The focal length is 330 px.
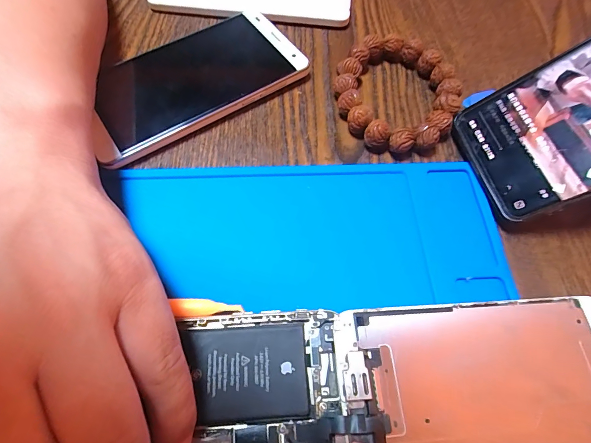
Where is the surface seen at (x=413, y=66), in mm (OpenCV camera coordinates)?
(82, -107, 229)

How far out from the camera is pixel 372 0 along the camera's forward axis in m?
0.270

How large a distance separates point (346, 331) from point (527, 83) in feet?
0.545

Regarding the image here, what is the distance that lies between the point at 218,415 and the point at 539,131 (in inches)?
8.11

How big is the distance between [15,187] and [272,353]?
112 mm

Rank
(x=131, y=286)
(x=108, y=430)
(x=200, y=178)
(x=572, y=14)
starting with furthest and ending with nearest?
1. (x=572, y=14)
2. (x=200, y=178)
3. (x=131, y=286)
4. (x=108, y=430)

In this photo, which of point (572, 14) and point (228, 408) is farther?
point (572, 14)

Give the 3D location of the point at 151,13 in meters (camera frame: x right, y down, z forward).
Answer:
(-0.109, -0.157, 0.249)

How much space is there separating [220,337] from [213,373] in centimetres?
1.4

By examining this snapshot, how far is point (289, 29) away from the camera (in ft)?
0.811

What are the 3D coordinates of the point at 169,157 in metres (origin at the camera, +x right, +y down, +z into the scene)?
(-0.074, -0.038, 0.193)

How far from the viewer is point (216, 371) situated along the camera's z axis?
0.140m

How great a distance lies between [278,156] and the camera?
196 mm

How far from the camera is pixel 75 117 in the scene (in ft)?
0.476

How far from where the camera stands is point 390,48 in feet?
0.740

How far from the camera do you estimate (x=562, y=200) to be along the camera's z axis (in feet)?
0.527

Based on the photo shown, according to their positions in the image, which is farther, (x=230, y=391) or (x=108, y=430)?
(x=230, y=391)

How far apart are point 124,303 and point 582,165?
0.208 m

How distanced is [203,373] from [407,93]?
0.676 feet

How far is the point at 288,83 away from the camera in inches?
8.48

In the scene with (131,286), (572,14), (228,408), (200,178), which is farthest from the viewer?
(572,14)

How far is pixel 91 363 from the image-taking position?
94 millimetres

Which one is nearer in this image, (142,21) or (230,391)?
(230,391)
